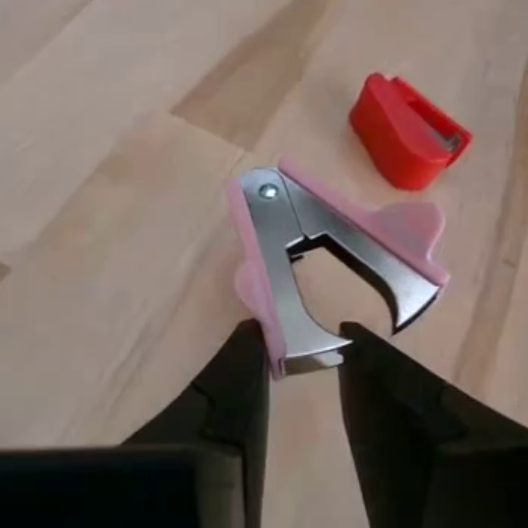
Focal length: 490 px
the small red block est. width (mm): 37
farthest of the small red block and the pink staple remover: small red block
